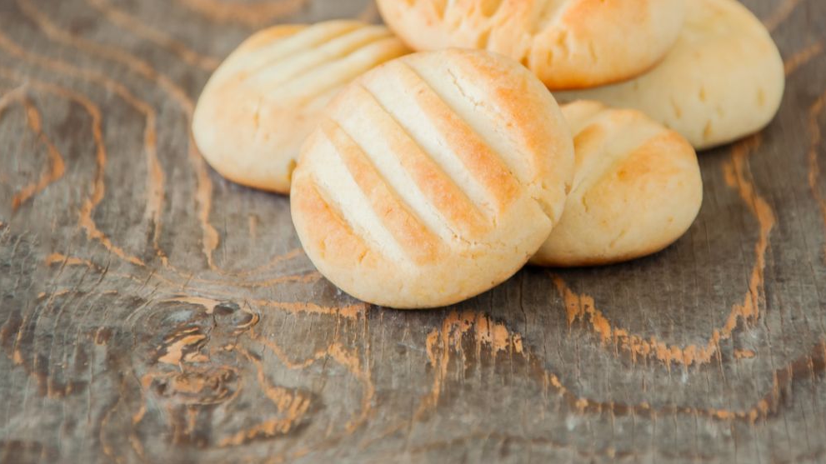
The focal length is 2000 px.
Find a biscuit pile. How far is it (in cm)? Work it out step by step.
Pixel: (488, 111)
Endpoints: (217, 167), (773, 43)
Size in pixels = sqrt((773 - 217)**2 + (167 - 43)**2) = 570 px
Physical size ~ 10.5 cm
Distance from the camera = focal length * physical size / size in pixels = 2000 * 10.5 / 570 = 36.8 cm
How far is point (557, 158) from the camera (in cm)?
34.6
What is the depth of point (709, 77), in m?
0.39
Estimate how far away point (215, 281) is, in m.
0.36
